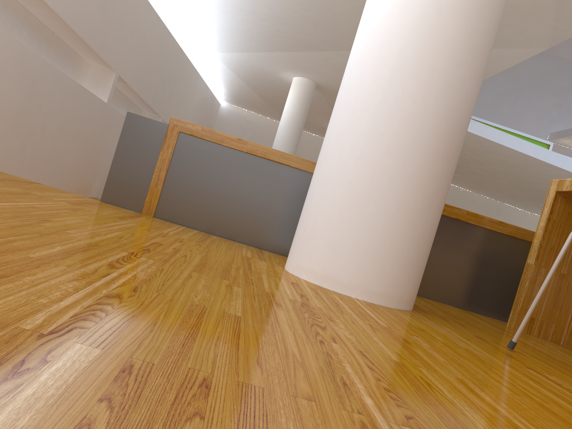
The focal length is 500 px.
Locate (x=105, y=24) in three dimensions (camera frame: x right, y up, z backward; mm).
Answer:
(-1262, 1329, -3461)

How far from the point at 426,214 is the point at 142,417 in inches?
47.5

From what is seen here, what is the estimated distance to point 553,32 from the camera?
5083mm

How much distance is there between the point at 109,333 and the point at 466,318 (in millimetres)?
1554

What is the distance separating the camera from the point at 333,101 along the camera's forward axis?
9.38 meters

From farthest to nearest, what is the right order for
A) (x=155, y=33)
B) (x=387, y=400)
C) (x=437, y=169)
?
(x=155, y=33) > (x=437, y=169) > (x=387, y=400)

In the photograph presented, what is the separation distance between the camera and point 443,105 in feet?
4.63

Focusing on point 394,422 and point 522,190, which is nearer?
point 394,422

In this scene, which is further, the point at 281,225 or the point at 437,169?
the point at 281,225

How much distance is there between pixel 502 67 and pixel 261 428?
264 inches

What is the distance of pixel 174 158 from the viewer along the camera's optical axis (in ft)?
6.59

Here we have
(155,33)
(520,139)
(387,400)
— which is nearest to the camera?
(387,400)

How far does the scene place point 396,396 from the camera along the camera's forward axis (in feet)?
1.95

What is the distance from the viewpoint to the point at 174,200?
2.01 metres

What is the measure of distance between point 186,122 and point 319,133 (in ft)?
35.5

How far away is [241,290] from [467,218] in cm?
143

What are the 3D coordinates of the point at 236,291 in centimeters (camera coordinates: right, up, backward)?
(-10, -15, -96)

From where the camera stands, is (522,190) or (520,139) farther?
(522,190)

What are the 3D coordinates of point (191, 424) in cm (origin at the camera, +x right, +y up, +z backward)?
(-7, -16, -37)

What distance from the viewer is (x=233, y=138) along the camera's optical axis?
202 cm

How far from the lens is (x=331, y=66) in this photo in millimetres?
7689

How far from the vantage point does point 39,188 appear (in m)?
1.75

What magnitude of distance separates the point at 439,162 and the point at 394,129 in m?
0.17
